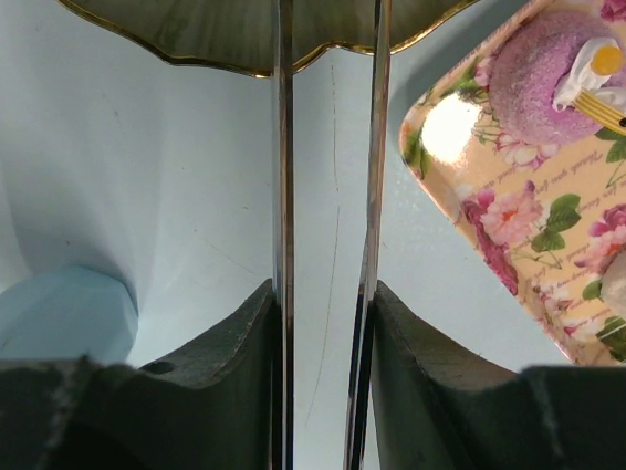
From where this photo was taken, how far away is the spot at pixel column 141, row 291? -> About 26.8 cm
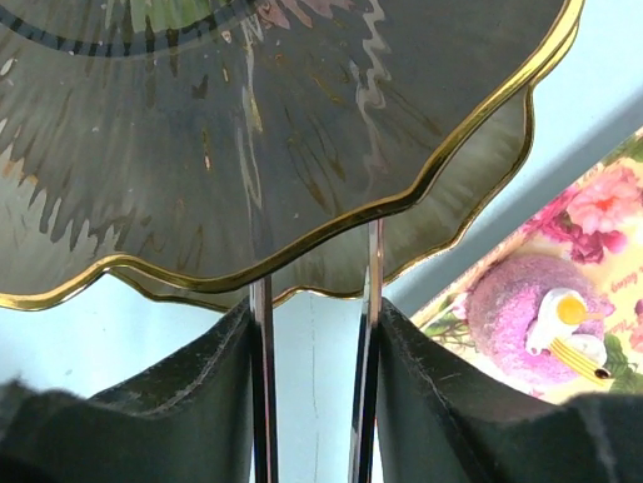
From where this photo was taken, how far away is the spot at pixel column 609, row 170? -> About 21.0 cm
